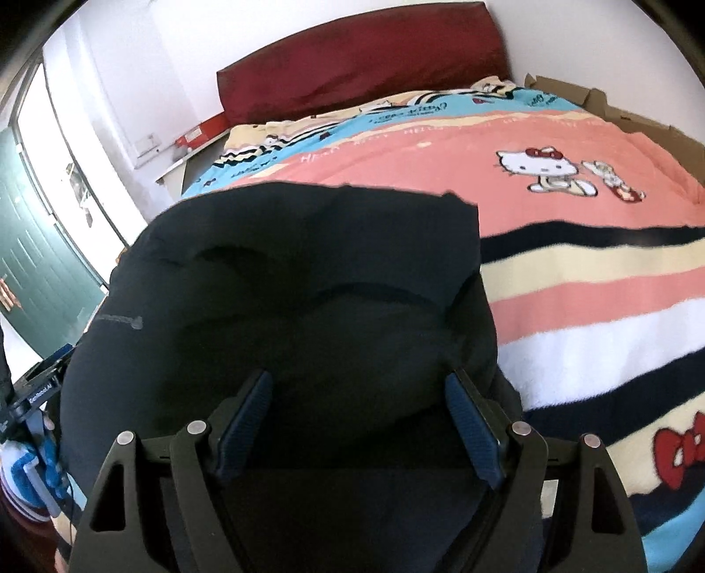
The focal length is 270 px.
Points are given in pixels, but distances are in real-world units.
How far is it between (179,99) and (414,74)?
1331mm

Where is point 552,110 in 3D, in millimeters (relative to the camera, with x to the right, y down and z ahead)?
(558, -545, 483)

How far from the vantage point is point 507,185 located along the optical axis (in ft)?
0.99

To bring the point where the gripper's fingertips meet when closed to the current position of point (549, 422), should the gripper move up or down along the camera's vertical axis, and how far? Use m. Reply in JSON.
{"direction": "down", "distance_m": 0.036}

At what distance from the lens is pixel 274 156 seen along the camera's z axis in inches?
31.78

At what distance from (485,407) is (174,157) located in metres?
1.63

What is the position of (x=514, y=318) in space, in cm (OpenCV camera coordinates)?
(11.7, 1.3, 17.9)

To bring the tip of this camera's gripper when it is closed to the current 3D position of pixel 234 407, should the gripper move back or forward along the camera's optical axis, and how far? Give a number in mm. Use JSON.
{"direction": "back", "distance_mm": 49}

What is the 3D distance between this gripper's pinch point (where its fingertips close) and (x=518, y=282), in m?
0.16

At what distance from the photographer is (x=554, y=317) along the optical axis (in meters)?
0.17

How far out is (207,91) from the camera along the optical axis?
1062mm

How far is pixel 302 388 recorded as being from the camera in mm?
105

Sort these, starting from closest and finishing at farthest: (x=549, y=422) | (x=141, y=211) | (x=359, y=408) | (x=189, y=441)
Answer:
(x=189, y=441)
(x=359, y=408)
(x=549, y=422)
(x=141, y=211)

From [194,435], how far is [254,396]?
2.8 centimetres

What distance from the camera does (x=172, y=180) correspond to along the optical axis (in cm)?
103.1

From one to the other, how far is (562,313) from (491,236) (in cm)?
11.3

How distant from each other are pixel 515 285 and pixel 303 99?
51.82 inches

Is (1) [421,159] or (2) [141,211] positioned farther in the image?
(2) [141,211]

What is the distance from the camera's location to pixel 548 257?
0.655 feet

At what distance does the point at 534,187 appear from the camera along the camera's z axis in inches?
11.19

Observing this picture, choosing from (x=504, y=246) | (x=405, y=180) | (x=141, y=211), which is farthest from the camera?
(x=141, y=211)

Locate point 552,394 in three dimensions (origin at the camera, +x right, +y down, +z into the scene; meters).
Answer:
(0.124, 0.059, 0.134)

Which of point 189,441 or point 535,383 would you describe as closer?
point 189,441

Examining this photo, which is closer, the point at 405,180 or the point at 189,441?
the point at 189,441

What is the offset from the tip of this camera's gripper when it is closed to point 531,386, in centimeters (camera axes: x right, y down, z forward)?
(11.0, 1.8, 1.4)

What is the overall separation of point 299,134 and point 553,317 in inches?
42.92

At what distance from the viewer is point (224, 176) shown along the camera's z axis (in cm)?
87.4
